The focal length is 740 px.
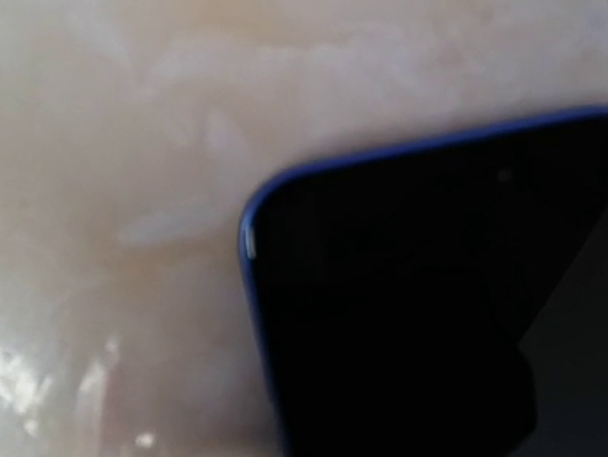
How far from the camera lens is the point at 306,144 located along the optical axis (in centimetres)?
12.1

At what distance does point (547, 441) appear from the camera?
123 millimetres

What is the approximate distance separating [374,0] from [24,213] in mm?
68

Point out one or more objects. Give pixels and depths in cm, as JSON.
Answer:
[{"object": "blue-edged phone", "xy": [473, 323], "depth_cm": 11.9}]

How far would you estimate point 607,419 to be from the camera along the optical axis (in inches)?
4.86

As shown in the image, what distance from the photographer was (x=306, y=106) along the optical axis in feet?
0.39

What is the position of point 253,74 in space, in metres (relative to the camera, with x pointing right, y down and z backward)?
(-0.008, -0.025, -0.118)

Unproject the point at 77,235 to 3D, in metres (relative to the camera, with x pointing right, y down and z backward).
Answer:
(-0.037, 0.001, -0.120)

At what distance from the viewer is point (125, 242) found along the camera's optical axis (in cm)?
12.1

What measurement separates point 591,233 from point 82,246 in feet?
0.28

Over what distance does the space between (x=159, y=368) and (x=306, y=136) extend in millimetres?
46

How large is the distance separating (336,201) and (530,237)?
0.03 m

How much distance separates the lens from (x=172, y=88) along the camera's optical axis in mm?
118

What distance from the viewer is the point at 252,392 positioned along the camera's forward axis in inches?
4.96

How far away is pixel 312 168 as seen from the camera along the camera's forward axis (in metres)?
0.11
